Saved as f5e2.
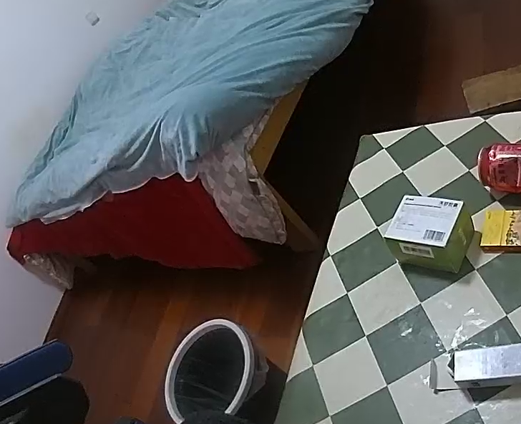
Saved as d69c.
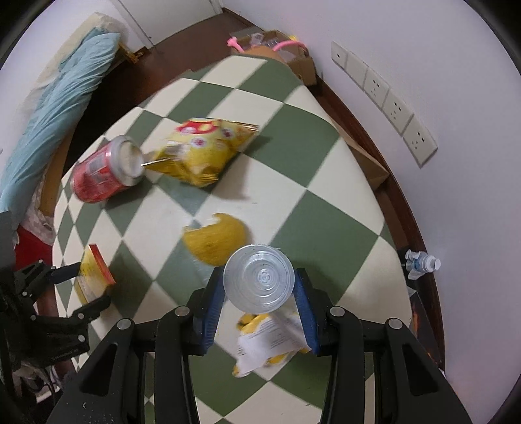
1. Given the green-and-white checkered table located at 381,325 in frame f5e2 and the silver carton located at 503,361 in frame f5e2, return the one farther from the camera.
I think the green-and-white checkered table.
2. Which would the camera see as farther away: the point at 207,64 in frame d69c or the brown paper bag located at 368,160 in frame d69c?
I think the point at 207,64 in frame d69c.
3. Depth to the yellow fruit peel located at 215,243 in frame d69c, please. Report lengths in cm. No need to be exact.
About 15 centimeters from the camera.
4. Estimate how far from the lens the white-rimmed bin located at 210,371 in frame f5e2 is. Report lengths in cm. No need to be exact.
The camera is 106 centimeters from the white-rimmed bin located at 210,371 in frame f5e2.
